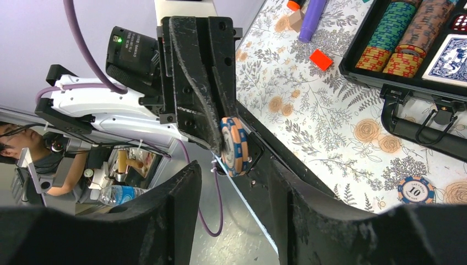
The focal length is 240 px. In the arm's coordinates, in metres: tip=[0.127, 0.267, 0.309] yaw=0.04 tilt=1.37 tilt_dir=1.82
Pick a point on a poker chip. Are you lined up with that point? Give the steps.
Poker chip: at (416, 190)
Going straight down, the gripper lands at: (234, 164)
Gap right in the picture ≈ 0.033 m
Gap up in the picture ≈ 0.015 m, after correcting for the viewing angle (in raw pixels, the point is below the landing spot)
Picture right, in the arm's axes = (cos(yaw), sin(yaw)) = (cos(0.04), sin(0.04)) = (0.999, 0.040)
Picture up, in the arm's axes = (-sin(yaw), cos(yaw)) = (-0.040, 0.999)
Move = gap right × picture right + gap up × picture up = 0.033 × (0.999, 0.040) + 0.015 × (-0.040, 0.999) = (0.032, 0.016) m
Goal = tip + move = (0.127, 0.267) + (0.032, 0.016) = (0.159, 0.283) m
Length of the move = √(0.032² + 0.016²) = 0.036 m
Lined up (within 0.02 m)? 0.036 ≥ 0.02, so no
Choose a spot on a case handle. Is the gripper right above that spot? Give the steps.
Case handle: at (440, 141)
Going straight down, the gripper lands at: (234, 164)
Gap right in the picture ≈ 0.076 m
Gap up in the picture ≈ 0.068 m
Picture right, in the arm's axes = (cos(yaw), sin(yaw)) = (cos(0.04), sin(0.04)) = (0.999, 0.040)
Picture up, in the arm's axes = (-sin(yaw), cos(yaw)) = (-0.040, 0.999)
Move = gap right × picture right + gap up × picture up = 0.076 × (0.999, 0.040) + 0.068 × (-0.040, 0.999) = (0.073, 0.071) m
Goal = tip + move = (0.127, 0.267) + (0.073, 0.071) = (0.200, 0.338) m
Length of the move = √(0.073² + 0.071²) = 0.102 m
Lined up (within 0.02 m)? 0.102 ≥ 0.02, so no
